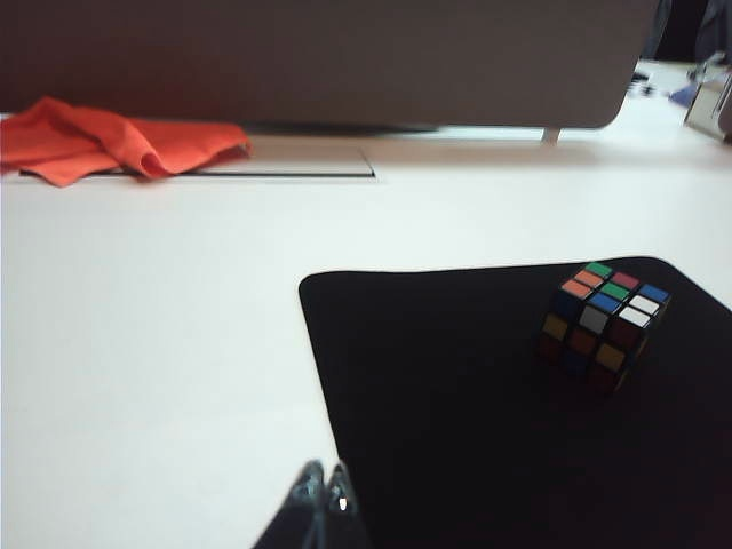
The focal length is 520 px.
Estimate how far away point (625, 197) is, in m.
0.651
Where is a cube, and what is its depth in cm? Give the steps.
Pixel: (601, 319)
Edge pixels: (570, 374), (625, 274)
Span in pixels = √((625 − 570)² + (374 − 274)²) = 114 px
Physical span ≈ 7.9 cm
Depth = focal length × physical span / span in pixels = 520 × 7.9 / 114 = 36.0 cm
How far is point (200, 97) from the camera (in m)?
0.651
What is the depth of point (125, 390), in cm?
31.0
